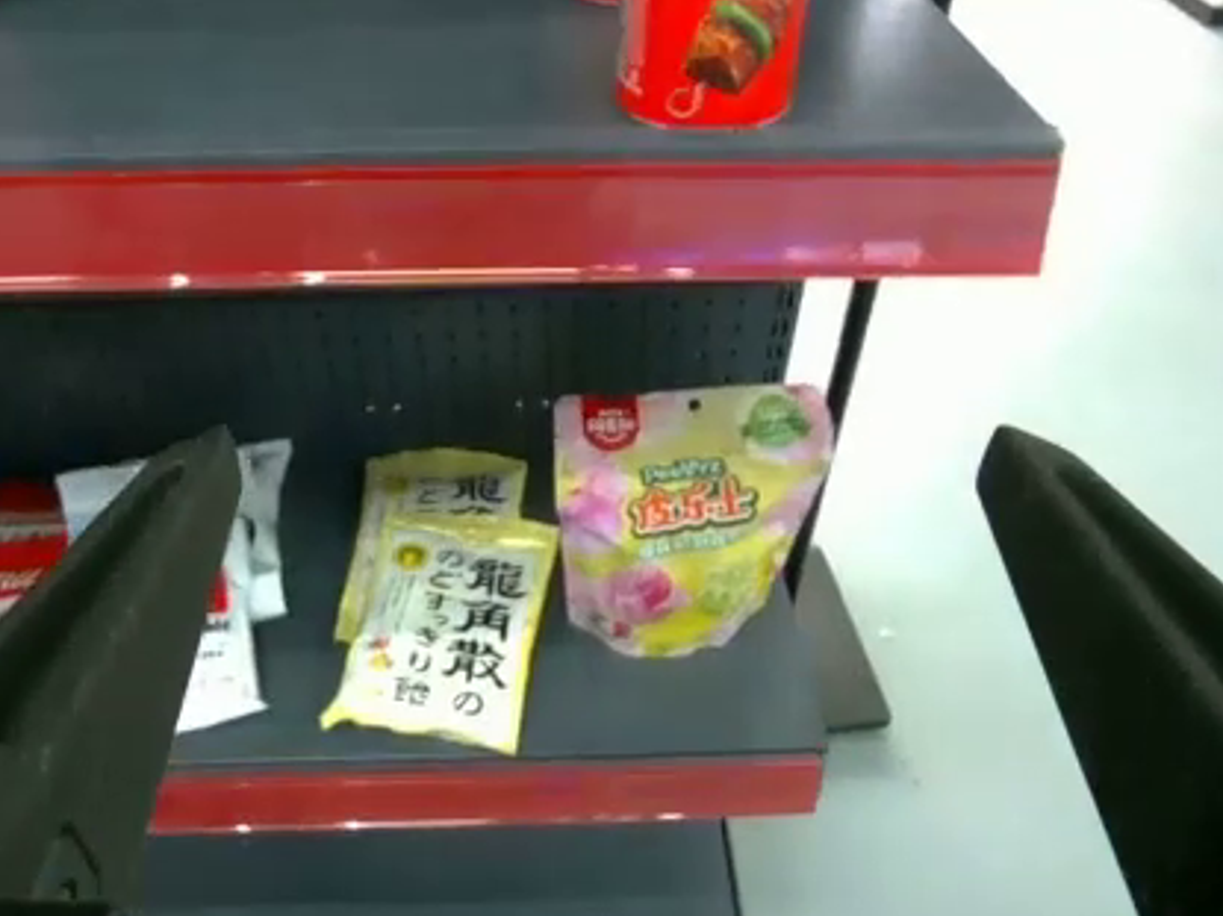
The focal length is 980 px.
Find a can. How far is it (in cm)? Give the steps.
Position in the image: (714, 13)
Edge pixels: (623, 45), (800, 45)
Size in the image = 800 − 623 = 177 px
Real size ≈ 5.9 cm
Distance from the camera = focal length × real size / size in the image = 980 × 5.9 / 177 = 32.7 cm
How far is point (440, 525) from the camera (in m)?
0.746
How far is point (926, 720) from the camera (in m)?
1.262
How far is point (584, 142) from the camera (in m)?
0.328
